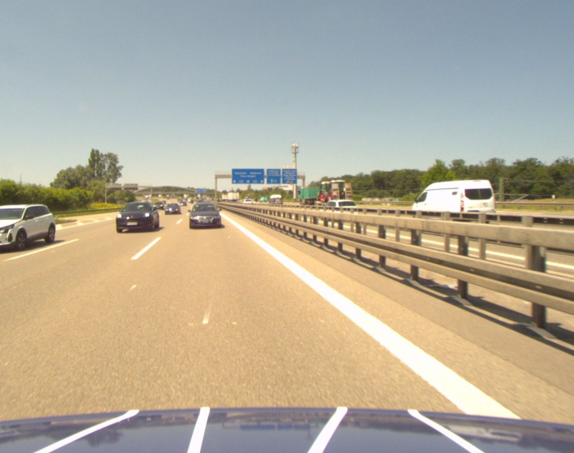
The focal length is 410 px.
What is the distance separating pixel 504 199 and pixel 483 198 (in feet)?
3.13

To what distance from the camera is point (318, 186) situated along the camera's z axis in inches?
2422

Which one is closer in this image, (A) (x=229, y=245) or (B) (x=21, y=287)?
(B) (x=21, y=287)

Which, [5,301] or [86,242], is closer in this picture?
[5,301]

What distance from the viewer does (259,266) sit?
1020 centimetres

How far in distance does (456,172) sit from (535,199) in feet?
145

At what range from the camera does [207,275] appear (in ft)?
28.8

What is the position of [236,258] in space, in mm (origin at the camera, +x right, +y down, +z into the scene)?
(-1560, 913, 11491)

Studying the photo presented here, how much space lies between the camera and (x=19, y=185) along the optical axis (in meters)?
45.3

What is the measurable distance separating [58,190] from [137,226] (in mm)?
48689

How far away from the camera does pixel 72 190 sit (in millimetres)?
62749

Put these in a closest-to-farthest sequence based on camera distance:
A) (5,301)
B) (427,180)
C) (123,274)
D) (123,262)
(5,301) < (123,274) < (123,262) < (427,180)

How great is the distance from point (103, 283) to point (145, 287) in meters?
1.07

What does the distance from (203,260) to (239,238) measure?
20.0 ft

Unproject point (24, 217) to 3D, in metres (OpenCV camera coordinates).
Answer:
(-10.12, -0.31, 13.83)

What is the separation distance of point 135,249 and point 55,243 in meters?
4.85

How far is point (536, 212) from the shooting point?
20458 mm

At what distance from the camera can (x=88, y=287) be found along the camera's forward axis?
752 cm

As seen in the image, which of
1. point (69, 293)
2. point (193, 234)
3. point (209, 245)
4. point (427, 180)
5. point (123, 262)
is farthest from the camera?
point (427, 180)

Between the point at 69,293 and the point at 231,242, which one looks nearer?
the point at 69,293

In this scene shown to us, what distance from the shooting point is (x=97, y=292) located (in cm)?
707

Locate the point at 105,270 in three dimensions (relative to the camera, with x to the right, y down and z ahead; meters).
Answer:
(-4.57, 1.11, 9.40)

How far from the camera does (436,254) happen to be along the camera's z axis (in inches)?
508
